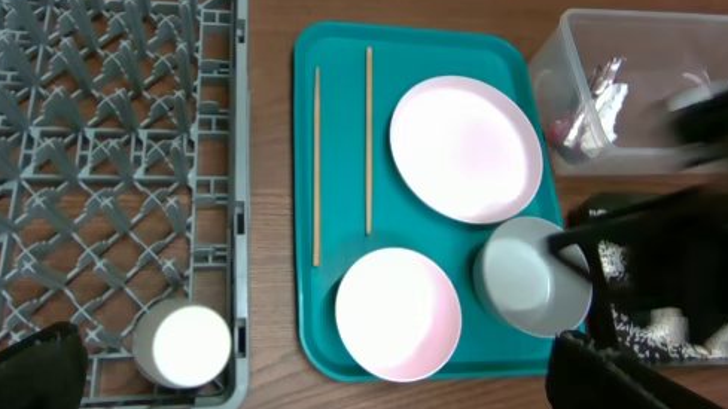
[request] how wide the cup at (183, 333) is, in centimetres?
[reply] That'd be about 7.7 centimetres.
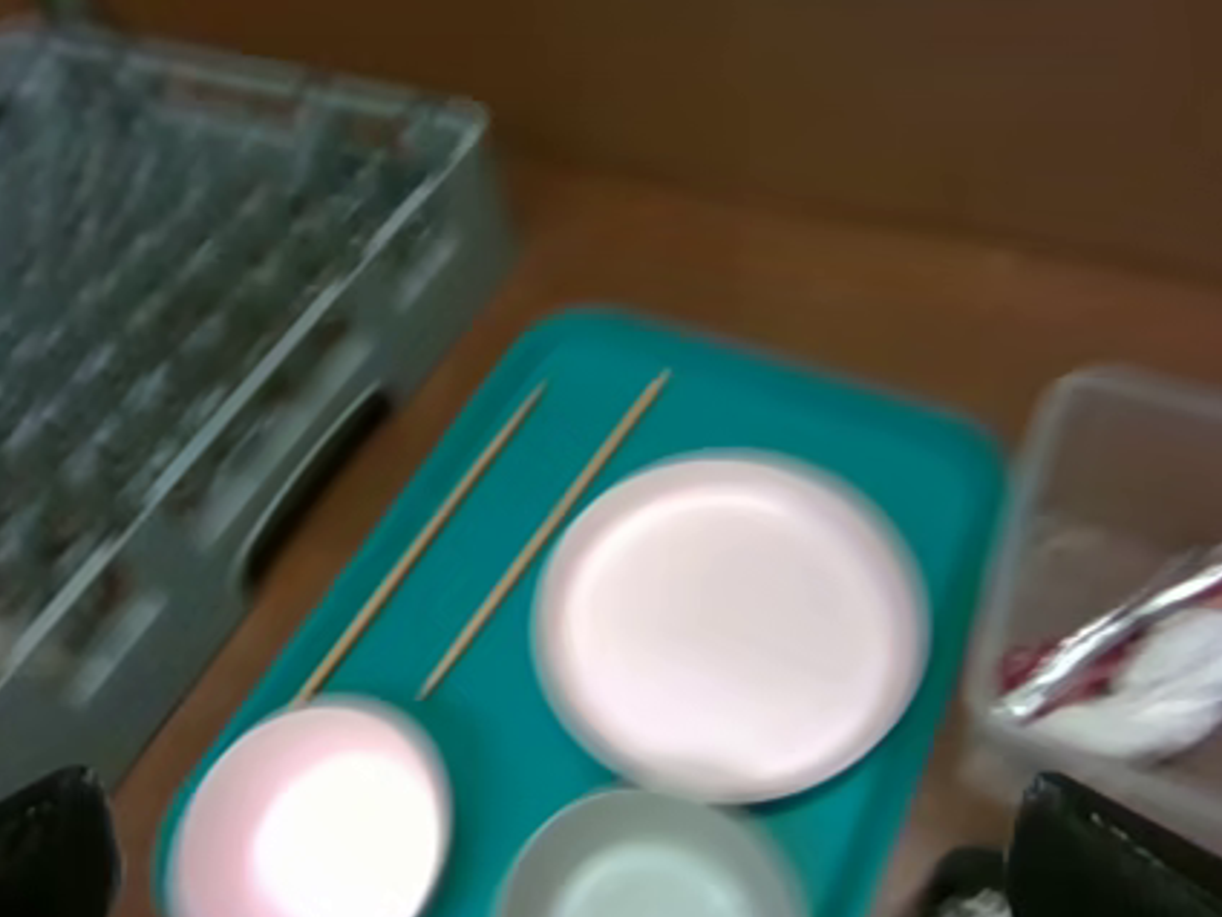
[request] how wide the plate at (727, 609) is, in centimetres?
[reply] That'd be about 18.7 centimetres.
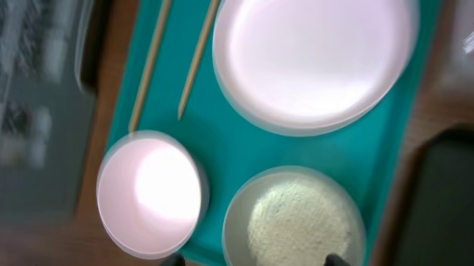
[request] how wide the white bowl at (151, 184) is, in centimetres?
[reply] That'd be about 11.4 centimetres.
